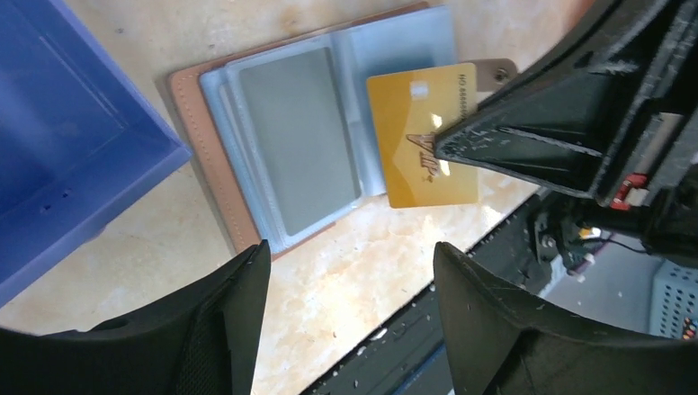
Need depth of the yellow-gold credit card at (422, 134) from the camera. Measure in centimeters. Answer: 21.4
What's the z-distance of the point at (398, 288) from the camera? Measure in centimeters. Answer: 28.7
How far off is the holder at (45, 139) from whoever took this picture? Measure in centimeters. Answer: 14.7
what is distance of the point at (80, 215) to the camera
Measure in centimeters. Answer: 10.3
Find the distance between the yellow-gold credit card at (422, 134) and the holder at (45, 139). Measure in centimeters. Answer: 17.0
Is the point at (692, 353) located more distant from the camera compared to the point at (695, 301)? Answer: no
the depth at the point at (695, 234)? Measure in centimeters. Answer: 30.7
